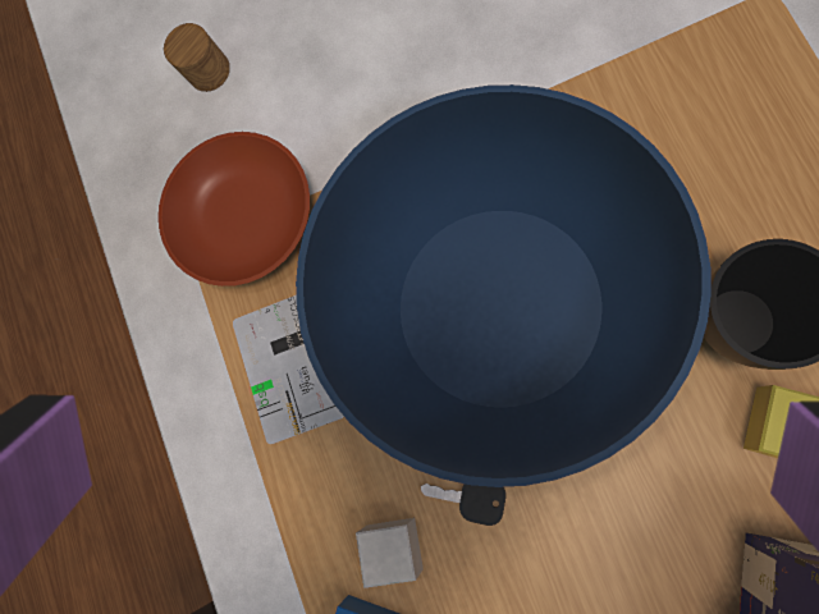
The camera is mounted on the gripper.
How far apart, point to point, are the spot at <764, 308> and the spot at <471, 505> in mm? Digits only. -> 204
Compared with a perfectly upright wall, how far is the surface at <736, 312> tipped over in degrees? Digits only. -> 90
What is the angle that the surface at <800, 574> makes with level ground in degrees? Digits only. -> 90
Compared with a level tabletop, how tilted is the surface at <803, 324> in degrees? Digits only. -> 78
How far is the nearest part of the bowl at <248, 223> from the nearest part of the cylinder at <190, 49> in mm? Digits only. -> 47
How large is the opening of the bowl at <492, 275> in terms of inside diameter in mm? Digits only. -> 189
